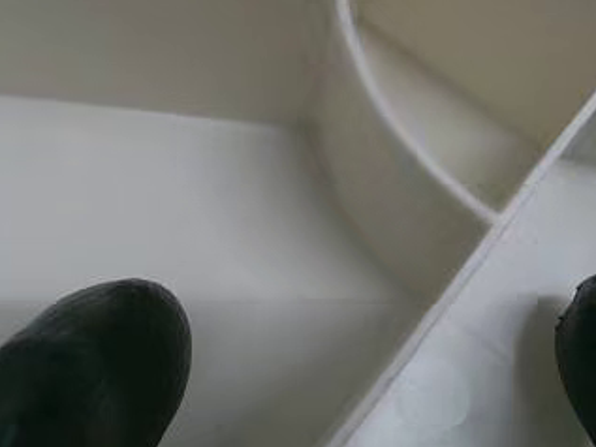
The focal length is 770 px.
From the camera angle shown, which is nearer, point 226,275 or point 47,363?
point 47,363

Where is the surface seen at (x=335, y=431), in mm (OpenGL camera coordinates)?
(5, -28, -100)

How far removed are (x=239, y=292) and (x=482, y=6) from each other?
0.181 feet

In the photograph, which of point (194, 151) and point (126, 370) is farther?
point (194, 151)

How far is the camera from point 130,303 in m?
0.088

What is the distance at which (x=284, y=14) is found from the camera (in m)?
0.104

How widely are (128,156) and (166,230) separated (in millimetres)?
14

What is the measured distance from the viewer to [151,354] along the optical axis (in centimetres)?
8.7

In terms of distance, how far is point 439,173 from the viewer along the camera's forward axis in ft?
0.317

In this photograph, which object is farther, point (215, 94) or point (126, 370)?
point (215, 94)

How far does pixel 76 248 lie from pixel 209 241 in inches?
0.79

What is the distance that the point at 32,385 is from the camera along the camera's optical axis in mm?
67

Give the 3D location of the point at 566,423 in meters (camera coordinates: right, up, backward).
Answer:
(0.037, -0.027, -0.103)

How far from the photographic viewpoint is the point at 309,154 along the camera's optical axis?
122mm

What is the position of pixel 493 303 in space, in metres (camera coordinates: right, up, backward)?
(0.028, -0.011, -0.108)

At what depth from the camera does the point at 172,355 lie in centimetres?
9.0

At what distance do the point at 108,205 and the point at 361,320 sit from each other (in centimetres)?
4.3

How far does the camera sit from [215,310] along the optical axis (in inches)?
4.34

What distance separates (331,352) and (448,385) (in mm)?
17

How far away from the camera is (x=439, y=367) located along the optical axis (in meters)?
0.104
